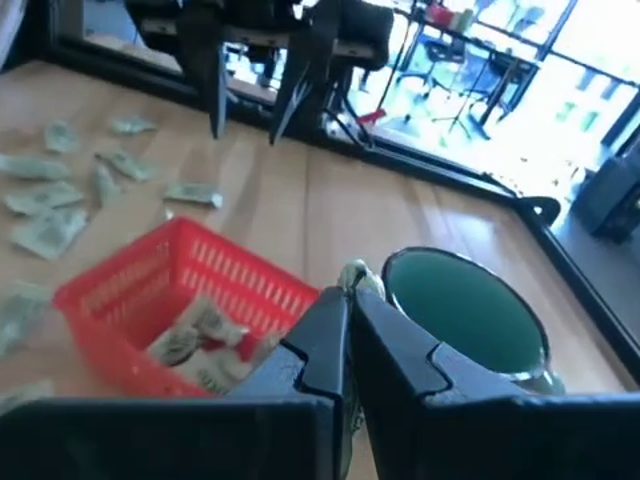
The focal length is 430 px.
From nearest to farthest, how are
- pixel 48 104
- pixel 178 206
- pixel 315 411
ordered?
1. pixel 315 411
2. pixel 178 206
3. pixel 48 104

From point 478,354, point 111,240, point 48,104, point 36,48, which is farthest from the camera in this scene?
point 36,48

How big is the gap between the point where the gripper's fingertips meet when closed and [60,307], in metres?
0.180

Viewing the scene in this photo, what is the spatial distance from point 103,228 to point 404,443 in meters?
0.346

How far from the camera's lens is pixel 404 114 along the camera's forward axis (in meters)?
3.917

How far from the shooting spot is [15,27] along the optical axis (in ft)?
1.618

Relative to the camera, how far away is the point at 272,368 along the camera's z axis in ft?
0.216

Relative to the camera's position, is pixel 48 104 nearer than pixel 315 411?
No

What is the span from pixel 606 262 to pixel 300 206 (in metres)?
3.003

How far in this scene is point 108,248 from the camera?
0.340 metres

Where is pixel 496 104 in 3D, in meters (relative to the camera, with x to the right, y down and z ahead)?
(1.769, -1.357, 4.357)

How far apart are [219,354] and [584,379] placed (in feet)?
1.142

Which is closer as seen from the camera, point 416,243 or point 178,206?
point 178,206

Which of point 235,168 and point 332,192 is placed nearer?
point 235,168

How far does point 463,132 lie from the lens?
4.035m

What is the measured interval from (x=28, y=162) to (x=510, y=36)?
462.7cm

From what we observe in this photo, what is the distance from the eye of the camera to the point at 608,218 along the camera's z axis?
3090 millimetres

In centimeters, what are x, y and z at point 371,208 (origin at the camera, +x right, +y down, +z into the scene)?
(6.3, -3.9, 54.0)

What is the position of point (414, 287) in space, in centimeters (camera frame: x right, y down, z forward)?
(6.4, 3.2, 29.7)

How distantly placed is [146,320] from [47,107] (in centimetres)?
32.5

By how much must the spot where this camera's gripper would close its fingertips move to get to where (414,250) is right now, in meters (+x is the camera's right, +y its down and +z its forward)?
(0.056, -0.011, 0.195)

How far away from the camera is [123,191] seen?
1.319 ft

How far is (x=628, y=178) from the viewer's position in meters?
3.022

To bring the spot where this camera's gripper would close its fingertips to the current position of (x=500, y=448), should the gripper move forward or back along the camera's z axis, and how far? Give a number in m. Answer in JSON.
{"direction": "back", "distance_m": 0.067}

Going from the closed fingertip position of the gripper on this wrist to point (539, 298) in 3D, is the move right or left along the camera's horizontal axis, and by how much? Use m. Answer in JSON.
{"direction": "right", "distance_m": 0.245}

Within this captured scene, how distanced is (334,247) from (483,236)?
0.802 ft

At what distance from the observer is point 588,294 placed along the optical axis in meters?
0.521
